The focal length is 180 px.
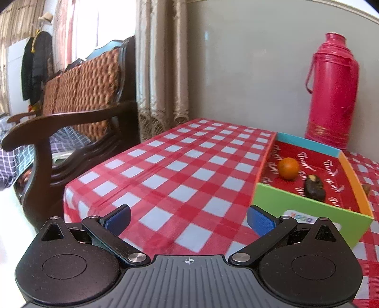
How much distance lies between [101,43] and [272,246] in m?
1.51

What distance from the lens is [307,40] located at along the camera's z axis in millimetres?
384

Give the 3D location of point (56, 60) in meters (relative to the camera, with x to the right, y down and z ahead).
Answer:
(-1.363, -1.066, 1.198)

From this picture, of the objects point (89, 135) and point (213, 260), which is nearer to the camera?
point (213, 260)

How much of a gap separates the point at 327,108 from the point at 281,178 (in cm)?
26.1

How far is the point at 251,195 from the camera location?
25.5 cm

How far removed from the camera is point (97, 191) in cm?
25.6

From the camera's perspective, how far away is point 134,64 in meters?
0.67

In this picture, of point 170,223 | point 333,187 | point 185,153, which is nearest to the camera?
point 170,223

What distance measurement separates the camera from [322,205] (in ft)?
0.47

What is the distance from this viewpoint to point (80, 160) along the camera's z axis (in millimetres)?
606

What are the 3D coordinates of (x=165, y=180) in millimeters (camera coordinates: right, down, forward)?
(-39, 28, 290)

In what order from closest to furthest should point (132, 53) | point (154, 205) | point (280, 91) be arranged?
point (154, 205) < point (280, 91) < point (132, 53)

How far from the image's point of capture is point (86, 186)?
0.27m

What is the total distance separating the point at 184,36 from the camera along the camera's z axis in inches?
21.57

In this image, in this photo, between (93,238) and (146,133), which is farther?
(146,133)

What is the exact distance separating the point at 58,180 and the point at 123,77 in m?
0.51

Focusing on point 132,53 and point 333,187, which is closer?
point 333,187

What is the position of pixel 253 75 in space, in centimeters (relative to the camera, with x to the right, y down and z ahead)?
(23.0, -31.6, 54.4)

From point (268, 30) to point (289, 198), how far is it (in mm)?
599

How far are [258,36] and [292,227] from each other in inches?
25.68

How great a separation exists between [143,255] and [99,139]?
75.2 cm

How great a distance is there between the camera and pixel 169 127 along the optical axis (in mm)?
684
